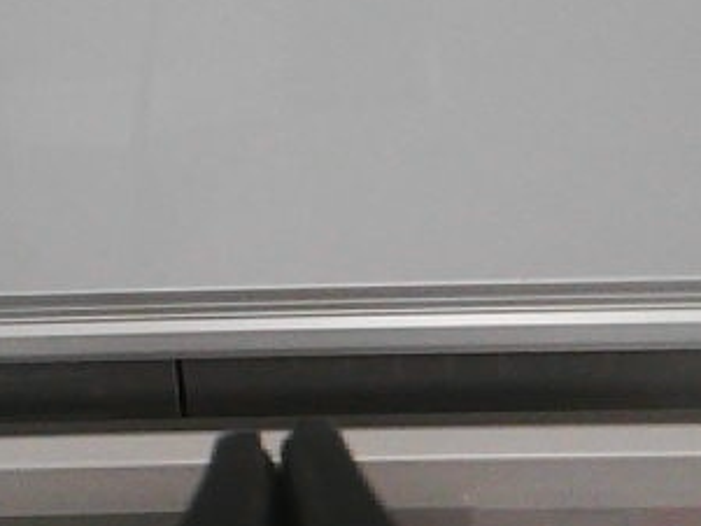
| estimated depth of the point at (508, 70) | 0.277 meters. |
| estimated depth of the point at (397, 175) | 0.290 meters. |
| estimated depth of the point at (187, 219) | 0.295 meters. |
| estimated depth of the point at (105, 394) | 0.328 meters. |
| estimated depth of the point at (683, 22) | 0.272 meters. |
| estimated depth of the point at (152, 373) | 0.321 meters. |
